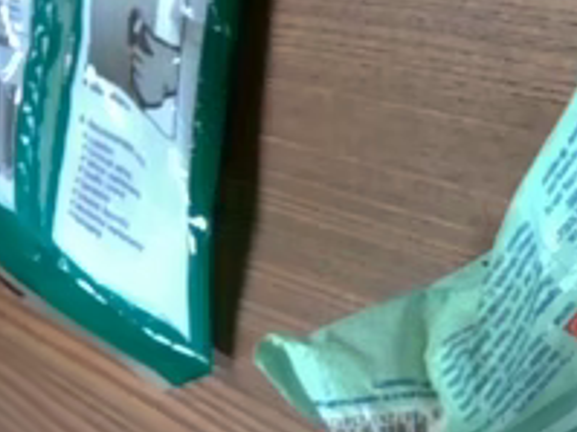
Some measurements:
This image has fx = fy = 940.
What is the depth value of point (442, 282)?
18.9 centimetres
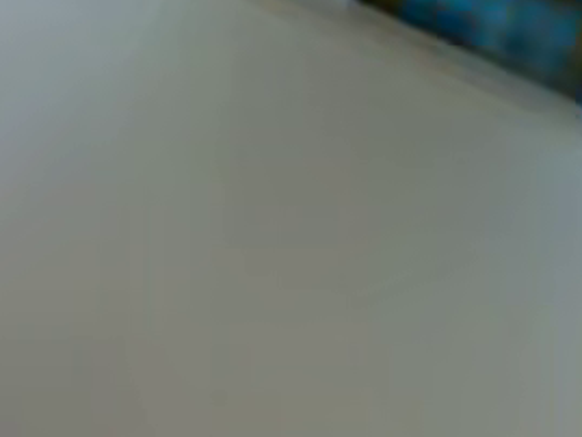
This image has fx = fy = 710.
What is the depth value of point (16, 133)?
66.3 centimetres
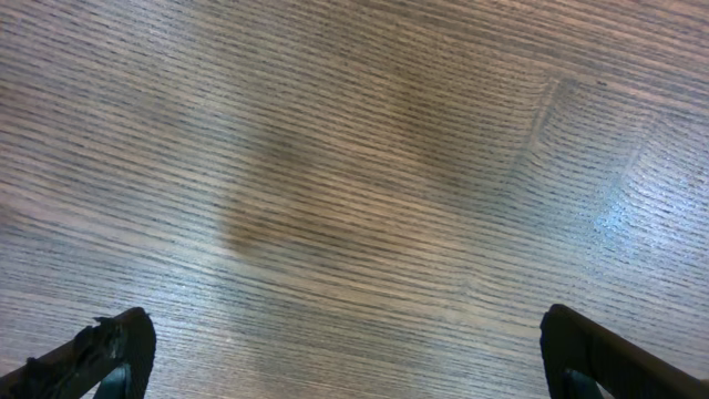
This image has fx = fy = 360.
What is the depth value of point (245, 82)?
11.2 centimetres
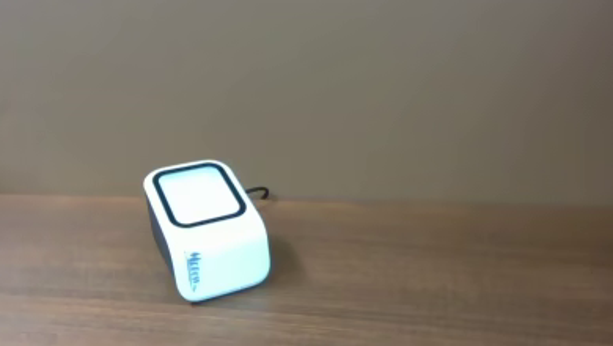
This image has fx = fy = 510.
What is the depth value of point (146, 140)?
63.4 centimetres
